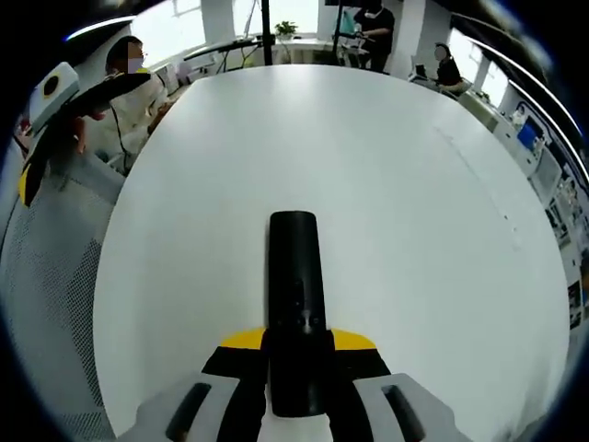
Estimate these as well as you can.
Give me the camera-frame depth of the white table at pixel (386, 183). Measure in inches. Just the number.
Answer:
7.6
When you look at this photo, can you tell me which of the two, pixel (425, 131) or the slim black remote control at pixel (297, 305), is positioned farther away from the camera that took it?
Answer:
pixel (425, 131)
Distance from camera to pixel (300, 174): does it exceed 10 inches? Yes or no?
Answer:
no
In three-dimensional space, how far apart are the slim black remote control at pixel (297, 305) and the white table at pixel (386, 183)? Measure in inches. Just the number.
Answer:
6.4
